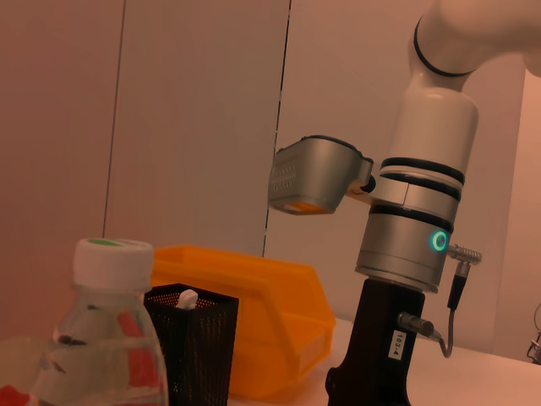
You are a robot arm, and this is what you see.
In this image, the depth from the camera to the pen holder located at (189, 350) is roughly 400 millimetres.
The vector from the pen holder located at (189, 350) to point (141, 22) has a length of 414 millimetres.
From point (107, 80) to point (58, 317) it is 269 millimetres.
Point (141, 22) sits 628 millimetres from the camera.
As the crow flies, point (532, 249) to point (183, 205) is 2046 millimetres.
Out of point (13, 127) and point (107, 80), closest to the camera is point (13, 127).
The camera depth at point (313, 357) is 540 millimetres.
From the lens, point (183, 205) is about 734 millimetres away.
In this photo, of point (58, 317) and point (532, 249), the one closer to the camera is point (58, 317).
